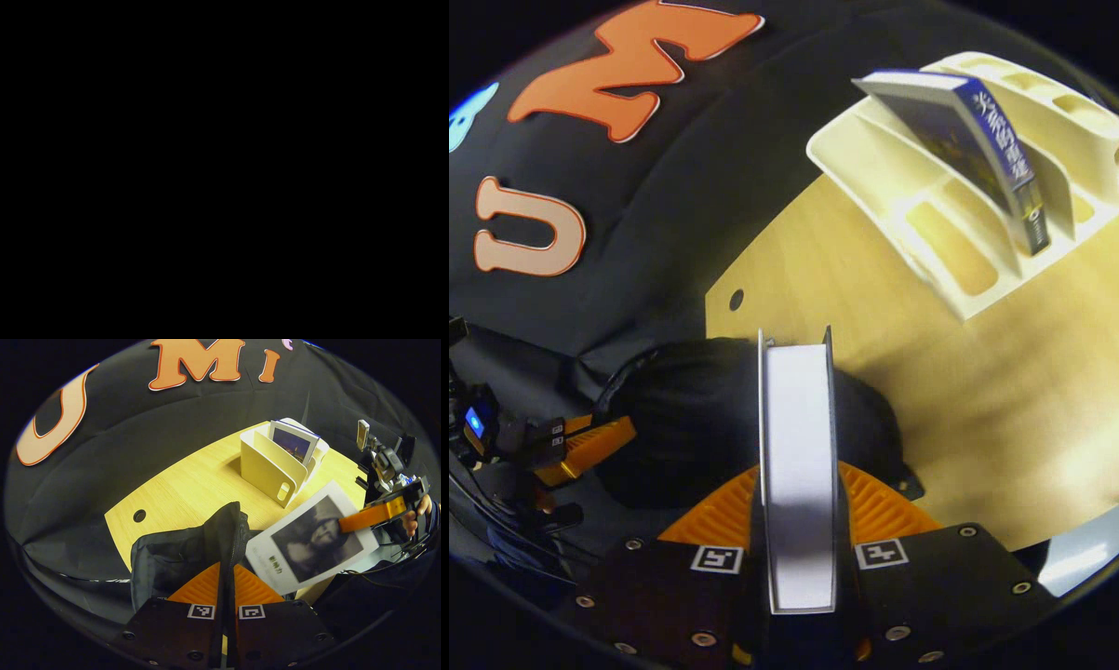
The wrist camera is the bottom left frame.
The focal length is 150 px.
The table at (186, 491) has a depth from the camera of 20.7 in.
Relative to the camera, the bookshelf at (271, 465) sits at a depth of 15.0 in.
The distance between the camera and the black schoolbag at (186, 550) comes out to 13.5 in.
The depth of the surface at (184, 425) is 18.5 in.
Going straight from the table at (186, 491) to the bookshelf at (271, 465) covers 12.2 in.
The distance from the camera to the surface at (165, 480) exceeds that to the surface at (170, 426) by 5.3 in.
